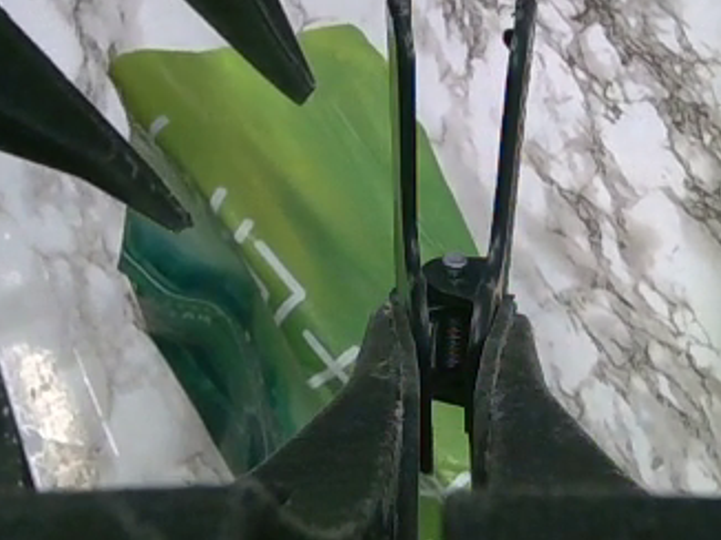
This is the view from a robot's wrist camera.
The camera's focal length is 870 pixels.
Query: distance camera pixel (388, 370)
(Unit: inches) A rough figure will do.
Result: 5 in
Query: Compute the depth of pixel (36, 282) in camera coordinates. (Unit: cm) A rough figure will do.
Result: 47 cm
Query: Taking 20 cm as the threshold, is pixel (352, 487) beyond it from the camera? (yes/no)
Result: no
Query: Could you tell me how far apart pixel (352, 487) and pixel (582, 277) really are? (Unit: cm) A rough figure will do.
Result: 40 cm
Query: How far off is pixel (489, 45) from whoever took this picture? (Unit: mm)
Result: 514 mm
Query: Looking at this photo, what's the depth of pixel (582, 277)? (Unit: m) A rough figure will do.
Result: 0.46 m
